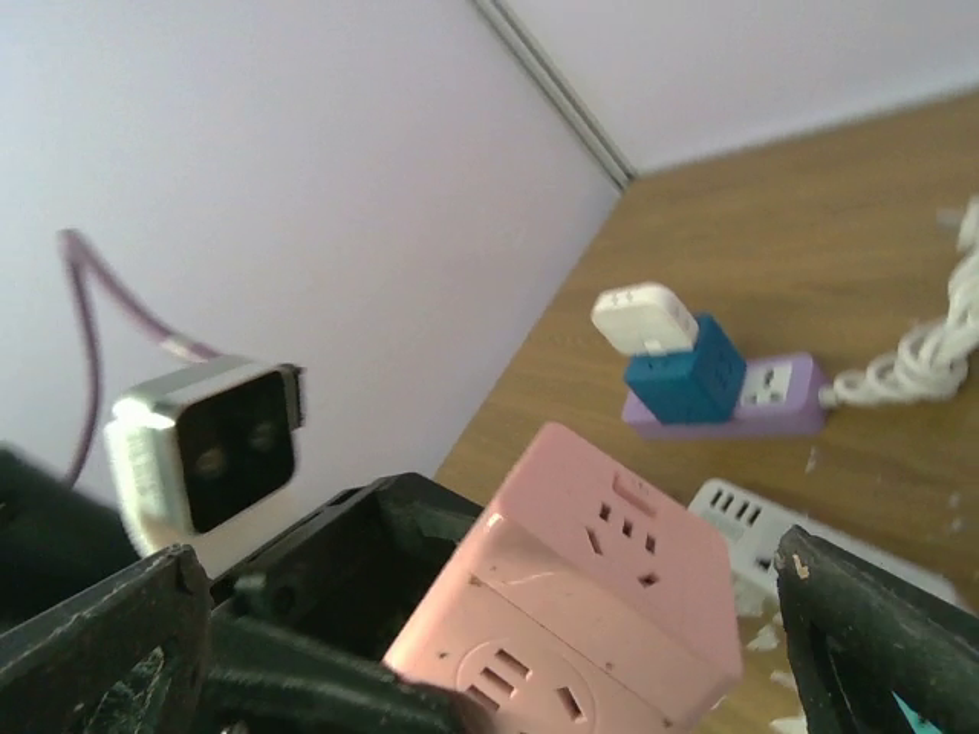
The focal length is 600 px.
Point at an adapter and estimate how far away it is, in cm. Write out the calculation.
Position in the image: (692, 386)
Opposite edges: (648, 409), (738, 351)
Size in pixels = √((738 - 648)² + (409 - 351)²) = 107 px
True size ≈ 7.8 cm
Depth = focal length · true size / size in pixels = 600 · 7.8 / 107 = 43.7 cm
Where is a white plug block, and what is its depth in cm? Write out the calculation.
Position in the image: (644, 320)
Opposite edges: (592, 322), (692, 316)
Size in pixels = √((692 - 592)² + (322 - 316)²) = 100 px
True size ≈ 7.0 cm
Depth = focal length · true size / size in pixels = 600 · 7.0 / 100 = 42.0 cm
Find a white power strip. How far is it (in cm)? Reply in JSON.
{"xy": [753, 523], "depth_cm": 37.3}
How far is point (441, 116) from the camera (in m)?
0.76
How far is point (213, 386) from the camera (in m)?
0.17
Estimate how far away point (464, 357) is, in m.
0.81
